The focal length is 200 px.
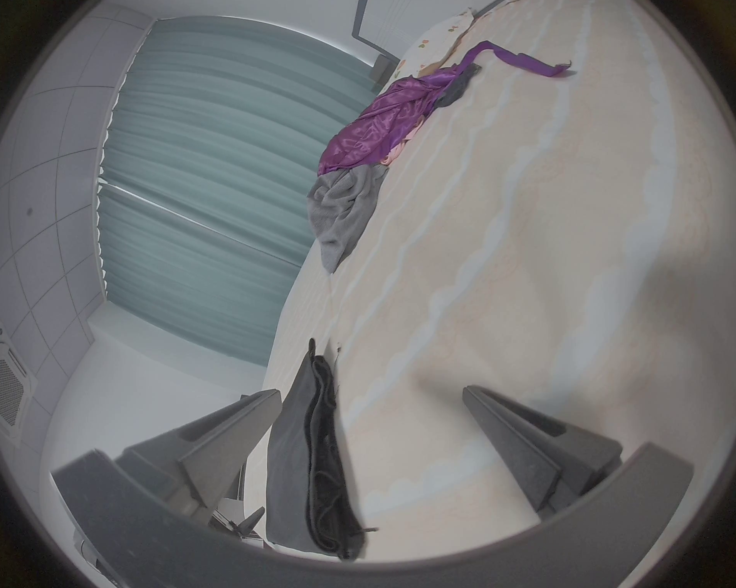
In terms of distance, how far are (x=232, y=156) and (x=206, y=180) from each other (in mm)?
292

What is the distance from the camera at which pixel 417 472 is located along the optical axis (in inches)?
3.34

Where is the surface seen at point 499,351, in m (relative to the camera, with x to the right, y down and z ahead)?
(0.060, 0.026, 0.079)

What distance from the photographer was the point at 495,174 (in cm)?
11.3

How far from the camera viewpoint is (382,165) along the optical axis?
36.6 cm

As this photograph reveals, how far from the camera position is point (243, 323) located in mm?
1999

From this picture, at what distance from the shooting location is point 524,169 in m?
0.09

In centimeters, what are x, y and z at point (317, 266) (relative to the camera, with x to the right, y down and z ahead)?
(-17.1, -9.4, 66.6)

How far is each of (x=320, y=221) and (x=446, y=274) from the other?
311 mm

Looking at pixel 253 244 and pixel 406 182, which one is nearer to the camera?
pixel 406 182

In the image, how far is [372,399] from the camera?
0.15m

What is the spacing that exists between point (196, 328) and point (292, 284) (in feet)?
4.65

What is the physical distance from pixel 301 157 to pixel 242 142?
0.46 m

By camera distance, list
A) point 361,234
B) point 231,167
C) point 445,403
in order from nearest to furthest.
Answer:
point 445,403 < point 361,234 < point 231,167

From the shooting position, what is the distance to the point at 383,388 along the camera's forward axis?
0.14 m

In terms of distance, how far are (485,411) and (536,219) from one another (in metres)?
0.10

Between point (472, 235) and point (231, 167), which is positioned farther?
point (231, 167)

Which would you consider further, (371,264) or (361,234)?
(361,234)

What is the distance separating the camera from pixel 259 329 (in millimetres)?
2081

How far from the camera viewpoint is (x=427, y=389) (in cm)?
10.7

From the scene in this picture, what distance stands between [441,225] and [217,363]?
2.87 metres

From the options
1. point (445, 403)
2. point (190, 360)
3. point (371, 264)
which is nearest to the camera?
point (445, 403)

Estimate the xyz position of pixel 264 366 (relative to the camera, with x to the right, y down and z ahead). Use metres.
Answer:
(-1.389, 0.966, 2.402)
